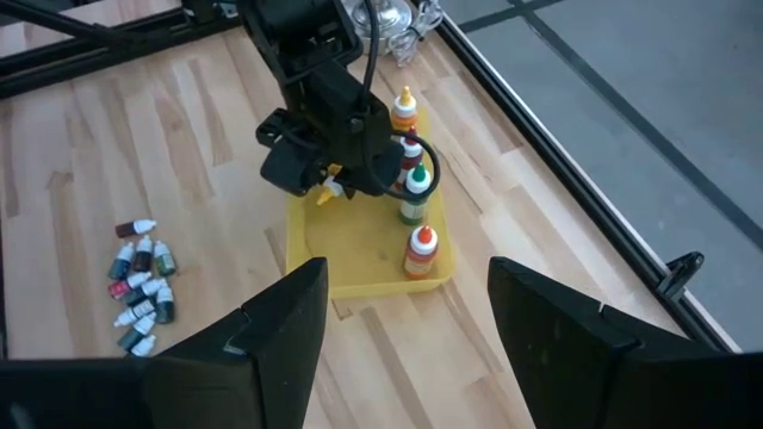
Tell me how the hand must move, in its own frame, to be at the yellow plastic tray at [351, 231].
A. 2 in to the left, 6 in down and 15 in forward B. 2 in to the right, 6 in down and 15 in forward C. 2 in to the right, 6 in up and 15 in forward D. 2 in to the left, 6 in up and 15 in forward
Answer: A. 2 in to the left, 6 in down and 15 in forward
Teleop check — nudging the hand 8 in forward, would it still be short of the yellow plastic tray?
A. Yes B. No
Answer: A. Yes
